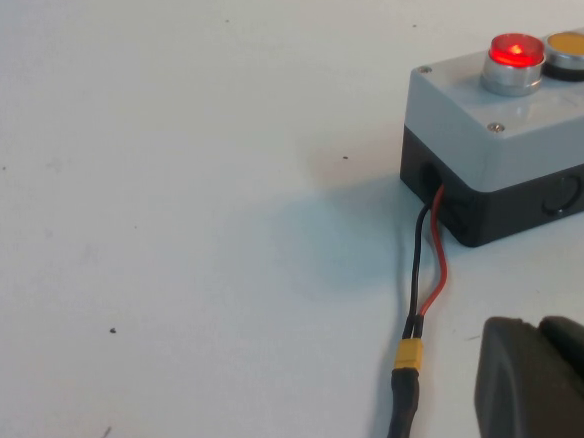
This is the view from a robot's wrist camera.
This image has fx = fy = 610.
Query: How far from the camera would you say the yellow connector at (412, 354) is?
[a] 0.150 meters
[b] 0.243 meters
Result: b
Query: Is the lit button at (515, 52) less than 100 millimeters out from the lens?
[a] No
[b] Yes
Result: a
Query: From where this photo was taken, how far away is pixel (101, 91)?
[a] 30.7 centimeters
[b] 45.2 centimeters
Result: b
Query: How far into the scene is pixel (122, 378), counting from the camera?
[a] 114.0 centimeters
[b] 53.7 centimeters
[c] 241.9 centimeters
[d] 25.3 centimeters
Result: d
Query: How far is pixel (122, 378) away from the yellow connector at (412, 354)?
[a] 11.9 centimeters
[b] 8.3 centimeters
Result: a
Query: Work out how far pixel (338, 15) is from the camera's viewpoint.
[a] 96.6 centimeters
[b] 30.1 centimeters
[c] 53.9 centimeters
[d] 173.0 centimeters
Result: c
